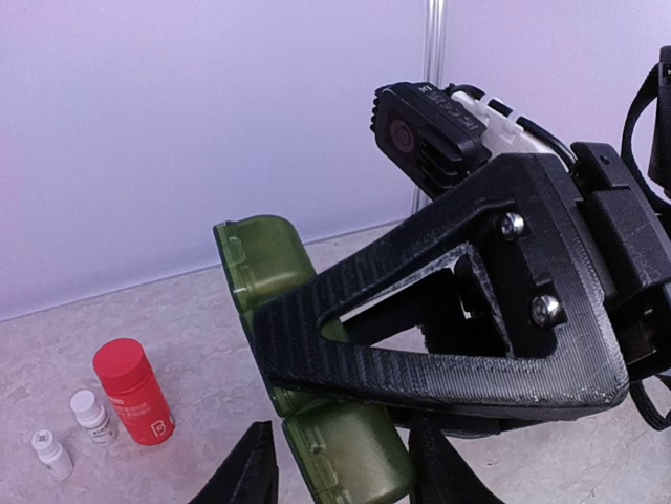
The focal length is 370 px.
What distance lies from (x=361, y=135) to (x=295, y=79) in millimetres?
181

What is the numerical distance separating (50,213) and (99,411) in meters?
0.36

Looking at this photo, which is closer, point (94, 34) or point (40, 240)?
point (94, 34)

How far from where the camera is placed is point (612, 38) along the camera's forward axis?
15.03 inches

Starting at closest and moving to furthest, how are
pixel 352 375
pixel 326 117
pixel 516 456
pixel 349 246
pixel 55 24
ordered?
pixel 352 375, pixel 516 456, pixel 55 24, pixel 326 117, pixel 349 246

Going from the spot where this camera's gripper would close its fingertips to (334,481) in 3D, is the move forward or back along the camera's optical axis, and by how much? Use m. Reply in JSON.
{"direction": "back", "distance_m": 0.021}

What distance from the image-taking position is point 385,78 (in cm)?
68.2

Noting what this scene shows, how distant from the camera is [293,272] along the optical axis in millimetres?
100

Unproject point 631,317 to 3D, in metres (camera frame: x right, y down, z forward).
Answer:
(0.073, 0.016, 0.070)

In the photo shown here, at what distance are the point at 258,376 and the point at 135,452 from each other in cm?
16.8

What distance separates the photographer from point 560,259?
6.8 centimetres

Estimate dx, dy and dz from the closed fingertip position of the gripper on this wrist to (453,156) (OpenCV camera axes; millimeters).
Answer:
(41, -85, 32)

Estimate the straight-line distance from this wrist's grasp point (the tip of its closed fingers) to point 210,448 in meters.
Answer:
0.29

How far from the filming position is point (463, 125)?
0.13 meters

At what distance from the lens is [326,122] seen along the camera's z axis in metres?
0.66

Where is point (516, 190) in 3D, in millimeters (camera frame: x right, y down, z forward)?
(42, -14, 78)

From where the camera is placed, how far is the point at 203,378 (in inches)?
15.84

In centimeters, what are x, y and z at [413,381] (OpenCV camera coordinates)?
(1.5, 2.5, 6.8)

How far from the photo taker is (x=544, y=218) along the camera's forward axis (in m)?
0.07

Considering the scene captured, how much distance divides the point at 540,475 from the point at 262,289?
1.171ft

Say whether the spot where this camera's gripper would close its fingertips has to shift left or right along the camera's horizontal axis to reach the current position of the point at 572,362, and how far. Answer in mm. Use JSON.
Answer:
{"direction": "right", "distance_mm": 44}

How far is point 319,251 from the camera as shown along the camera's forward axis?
68.8 cm

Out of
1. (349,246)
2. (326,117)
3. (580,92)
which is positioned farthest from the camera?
(349,246)

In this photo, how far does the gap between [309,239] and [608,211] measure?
2.252 ft

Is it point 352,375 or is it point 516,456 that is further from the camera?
point 516,456

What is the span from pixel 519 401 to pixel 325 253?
626 millimetres

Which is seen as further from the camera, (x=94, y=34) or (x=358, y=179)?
(x=358, y=179)
